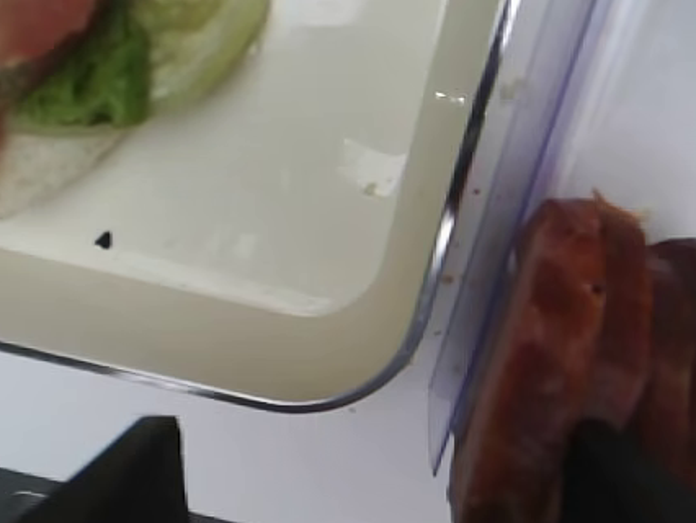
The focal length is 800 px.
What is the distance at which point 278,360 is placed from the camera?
18.2 cm

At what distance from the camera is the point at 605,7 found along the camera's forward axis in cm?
15.7

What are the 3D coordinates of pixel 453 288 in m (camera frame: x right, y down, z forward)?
(0.025, 0.006, 0.187)

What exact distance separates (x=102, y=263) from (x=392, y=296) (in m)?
0.070

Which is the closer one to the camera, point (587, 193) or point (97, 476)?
point (97, 476)

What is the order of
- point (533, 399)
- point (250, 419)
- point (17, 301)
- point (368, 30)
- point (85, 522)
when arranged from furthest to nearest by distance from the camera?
point (250, 419) > point (17, 301) > point (368, 30) > point (533, 399) > point (85, 522)

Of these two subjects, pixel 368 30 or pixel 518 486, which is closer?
pixel 518 486

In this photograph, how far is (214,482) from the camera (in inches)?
8.67

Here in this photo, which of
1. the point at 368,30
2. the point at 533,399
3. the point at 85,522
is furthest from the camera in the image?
the point at 368,30

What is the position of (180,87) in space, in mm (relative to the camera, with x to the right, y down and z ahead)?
(-32, -34, 155)

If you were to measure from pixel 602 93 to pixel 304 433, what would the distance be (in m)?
0.112

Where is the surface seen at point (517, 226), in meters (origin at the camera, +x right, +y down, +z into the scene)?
(0.038, -0.008, 0.178)

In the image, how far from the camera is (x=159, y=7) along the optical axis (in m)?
0.148

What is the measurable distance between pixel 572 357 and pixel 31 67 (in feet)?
0.348

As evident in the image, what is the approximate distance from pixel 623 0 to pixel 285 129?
7.3 centimetres

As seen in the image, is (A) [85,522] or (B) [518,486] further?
(B) [518,486]

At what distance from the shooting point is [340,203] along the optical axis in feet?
0.587

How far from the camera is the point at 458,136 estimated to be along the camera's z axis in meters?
0.169

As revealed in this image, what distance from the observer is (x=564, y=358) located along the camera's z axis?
0.116m

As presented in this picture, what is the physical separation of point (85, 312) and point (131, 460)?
9.0 centimetres

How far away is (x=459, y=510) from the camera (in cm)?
12.8

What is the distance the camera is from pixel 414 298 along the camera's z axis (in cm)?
17.3

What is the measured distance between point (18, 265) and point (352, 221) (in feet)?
0.261
